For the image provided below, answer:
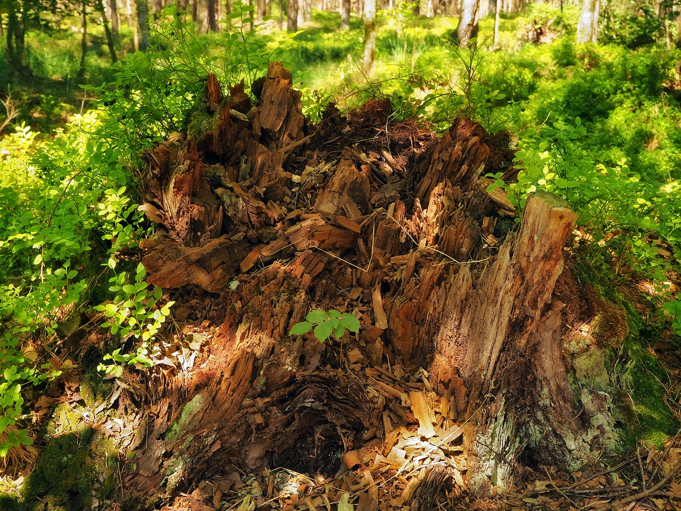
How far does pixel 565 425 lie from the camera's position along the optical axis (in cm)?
266

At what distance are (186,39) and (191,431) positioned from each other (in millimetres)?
3442

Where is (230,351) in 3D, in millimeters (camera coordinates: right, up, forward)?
(-712, -620, 2961)

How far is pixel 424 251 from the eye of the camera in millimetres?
3234

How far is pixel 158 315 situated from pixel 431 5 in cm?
3961

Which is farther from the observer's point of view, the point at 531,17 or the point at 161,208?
the point at 531,17

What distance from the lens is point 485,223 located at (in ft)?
10.8

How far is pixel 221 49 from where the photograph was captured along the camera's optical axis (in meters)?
19.6

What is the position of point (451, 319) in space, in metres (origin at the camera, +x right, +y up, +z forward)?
(0.71, -0.41, 2.95)

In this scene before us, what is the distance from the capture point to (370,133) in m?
4.06

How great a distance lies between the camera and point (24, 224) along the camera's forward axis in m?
3.31

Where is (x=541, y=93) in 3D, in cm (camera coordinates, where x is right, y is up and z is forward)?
(425, 342, 972)

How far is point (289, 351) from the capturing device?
291 cm

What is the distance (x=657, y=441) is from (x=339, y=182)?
259cm

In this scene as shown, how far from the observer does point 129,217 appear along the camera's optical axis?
3889 mm

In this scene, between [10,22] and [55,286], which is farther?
[10,22]

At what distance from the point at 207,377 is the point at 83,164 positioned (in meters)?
2.54

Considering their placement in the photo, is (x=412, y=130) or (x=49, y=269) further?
(x=412, y=130)

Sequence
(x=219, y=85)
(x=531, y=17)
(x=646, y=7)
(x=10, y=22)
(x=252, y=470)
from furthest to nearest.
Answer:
(x=531, y=17)
(x=646, y=7)
(x=10, y=22)
(x=219, y=85)
(x=252, y=470)

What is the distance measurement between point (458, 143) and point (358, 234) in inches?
41.2

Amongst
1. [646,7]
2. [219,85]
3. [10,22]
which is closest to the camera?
[219,85]

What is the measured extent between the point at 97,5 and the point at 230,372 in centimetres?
1331

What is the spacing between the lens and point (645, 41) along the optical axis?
1269cm
